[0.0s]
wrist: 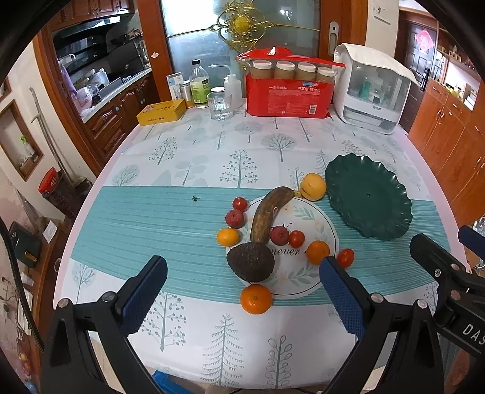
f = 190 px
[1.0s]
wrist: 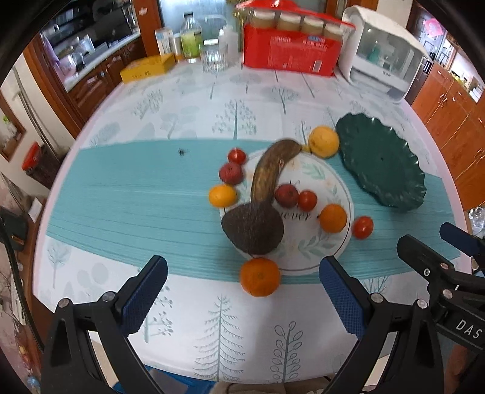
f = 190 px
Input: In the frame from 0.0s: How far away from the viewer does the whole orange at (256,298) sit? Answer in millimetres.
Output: Approx. 234 mm.
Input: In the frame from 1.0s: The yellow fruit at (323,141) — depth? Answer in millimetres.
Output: Approx. 260 mm.
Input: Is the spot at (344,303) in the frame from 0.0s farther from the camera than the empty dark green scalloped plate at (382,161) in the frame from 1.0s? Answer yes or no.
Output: No.
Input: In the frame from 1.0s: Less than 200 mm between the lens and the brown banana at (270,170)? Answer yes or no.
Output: No.
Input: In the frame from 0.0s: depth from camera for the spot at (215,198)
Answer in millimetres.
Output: Approx. 383 mm.
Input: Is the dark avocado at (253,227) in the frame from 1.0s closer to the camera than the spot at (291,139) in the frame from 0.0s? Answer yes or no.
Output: Yes.
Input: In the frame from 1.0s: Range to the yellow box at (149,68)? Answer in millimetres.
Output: Approx. 428 mm.
